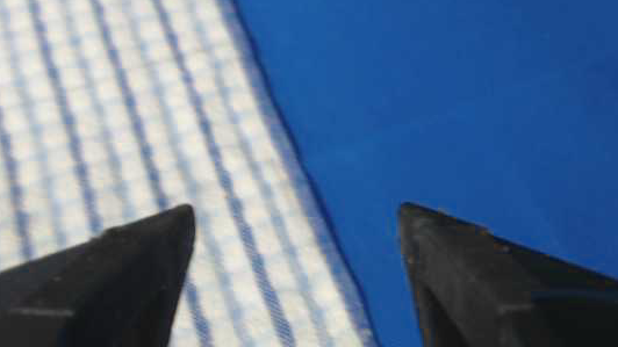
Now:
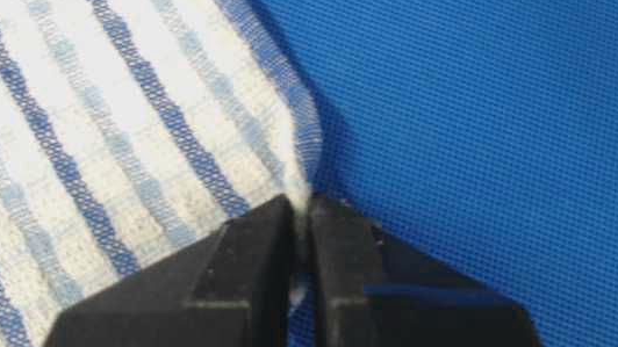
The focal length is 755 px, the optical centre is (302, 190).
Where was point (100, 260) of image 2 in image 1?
[236, 338]
